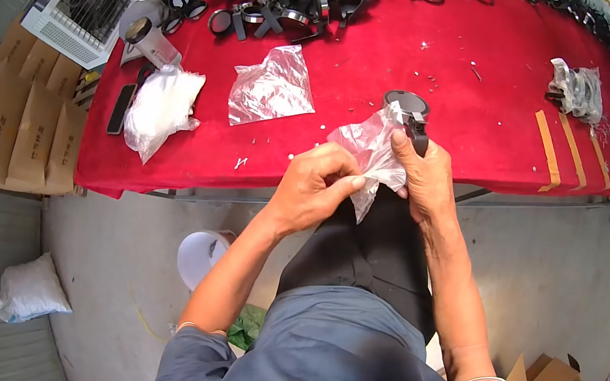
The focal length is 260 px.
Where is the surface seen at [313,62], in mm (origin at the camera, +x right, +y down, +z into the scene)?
(14, -257, 468)

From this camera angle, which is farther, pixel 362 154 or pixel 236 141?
pixel 236 141

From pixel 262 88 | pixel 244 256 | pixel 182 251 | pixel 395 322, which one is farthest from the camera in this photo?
pixel 182 251

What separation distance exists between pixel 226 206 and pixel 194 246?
346 millimetres

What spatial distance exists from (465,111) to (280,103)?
35.8cm

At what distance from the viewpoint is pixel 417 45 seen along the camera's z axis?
445mm

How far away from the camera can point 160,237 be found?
141.5 centimetres

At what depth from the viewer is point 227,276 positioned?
1.069 ft

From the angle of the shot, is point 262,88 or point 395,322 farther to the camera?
point 262,88

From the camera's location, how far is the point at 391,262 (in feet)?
1.538

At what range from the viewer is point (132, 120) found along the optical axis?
0.478 metres

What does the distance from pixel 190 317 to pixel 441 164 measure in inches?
16.55

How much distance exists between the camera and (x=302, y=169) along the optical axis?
0.298 metres

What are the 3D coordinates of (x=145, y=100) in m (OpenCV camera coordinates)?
(-0.379, -0.214, 0.492)

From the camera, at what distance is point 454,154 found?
401 millimetres

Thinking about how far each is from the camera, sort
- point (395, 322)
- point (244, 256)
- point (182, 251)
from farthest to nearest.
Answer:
point (182, 251)
point (395, 322)
point (244, 256)

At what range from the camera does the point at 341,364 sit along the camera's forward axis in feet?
0.872

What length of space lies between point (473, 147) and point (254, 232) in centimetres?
41.0

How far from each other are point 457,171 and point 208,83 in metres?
0.531

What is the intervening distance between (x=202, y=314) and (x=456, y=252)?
37.0 cm

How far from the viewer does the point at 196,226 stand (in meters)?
1.311

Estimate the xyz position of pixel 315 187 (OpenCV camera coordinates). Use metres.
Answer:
(0.012, -0.003, 0.298)
